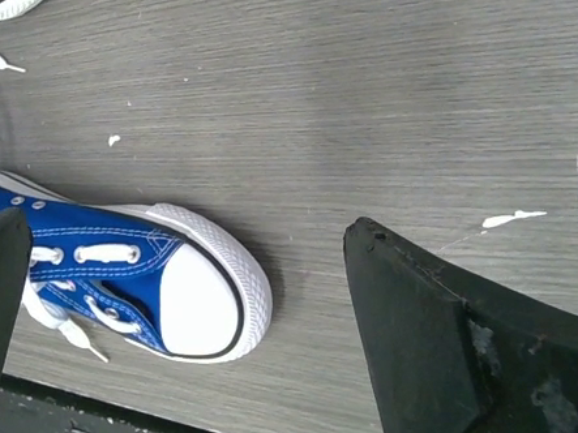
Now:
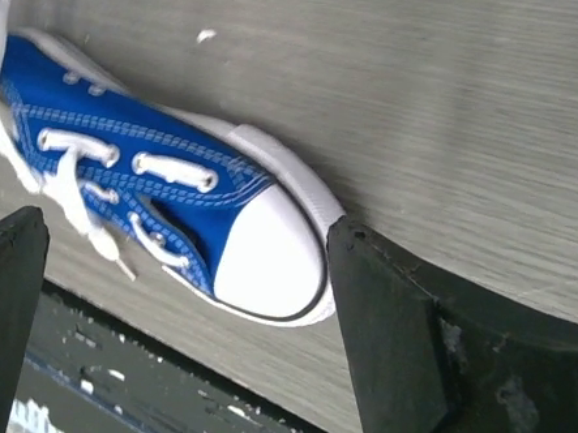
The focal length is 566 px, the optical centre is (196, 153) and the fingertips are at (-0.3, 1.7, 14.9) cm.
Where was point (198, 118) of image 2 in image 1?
[121, 207]
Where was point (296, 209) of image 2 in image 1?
[207, 257]
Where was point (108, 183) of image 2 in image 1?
[62, 277]
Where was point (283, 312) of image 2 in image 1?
[218, 347]
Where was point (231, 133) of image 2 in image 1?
[147, 212]
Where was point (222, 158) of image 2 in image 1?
[141, 233]
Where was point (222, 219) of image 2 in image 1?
[152, 281]
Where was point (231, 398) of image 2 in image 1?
out of view
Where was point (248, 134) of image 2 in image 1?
[161, 210]
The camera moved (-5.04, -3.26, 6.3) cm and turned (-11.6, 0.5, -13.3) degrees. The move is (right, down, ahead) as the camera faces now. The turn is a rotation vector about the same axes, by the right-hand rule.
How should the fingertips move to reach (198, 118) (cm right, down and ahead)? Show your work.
In image 1: (121, 207)
Lens distortion: small
Without the rotation = (121, 207) rotated by (11.6, -0.5, 13.3) degrees = (119, 74)
Shift in x = 119 − 198 = -79 px
Pixels from centre = 119 − 196 = -77 px
Depth = (focal length × move right − pixels from centre × move ahead) / shift = (566 × (-5.04) − (-77) × 6.3) / (-79) = (-2852.64 − (-485.1)) / (-79) = -2367.54 / (-79) = 30.0 cm
Right of the camera = (x − centre x) × depth / focal length = (198 − 196) × 30.0 / 566 = 0.1 cm
Down from the camera = (y − centre y) × depth / focal length = (118 − 153) × 30.0 / 566 = -1.9 cm
From the fingertips = (right, down, depth) − fingertips = (0.1, -1.9, 30.0) − (-0.3, 1.7, 14.9) = (0.4, -3.6, 15.1) cm
Between the fingers? no
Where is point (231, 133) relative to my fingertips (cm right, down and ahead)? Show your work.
In image 1: (147, 212)
Lens distortion: small
Without the rotation = (147, 212) rotated by (11.6, -0.5, 13.3) degrees = (143, 85)
Shift in x = 143 − 231 = -88 px
Pixels from centre = 143 − 196 = -53 px
Depth = (focal length × move right − pixels from centre × move ahead) / shift = (566 × (-5.04) − (-53) × 6.3) / (-88) = (-2852.64 − (-333.9)) / (-88) = -2518.74 / (-88) = 28.6 cm
Right of the camera = (x − centre x) × depth / focal length = (231 − 196) × 28.6 / 566 = 1.8 cm
Down from the camera = (y − centre y) × depth / focal length = (133 − 153) × 28.6 / 566 = -1.0 cm
From the fingertips = (right, down, depth) − fingertips = (1.8, -1.0, 28.6) − (-0.3, 1.7, 14.9) = (2.1, -2.7, 13.7) cm
Between the fingers? no
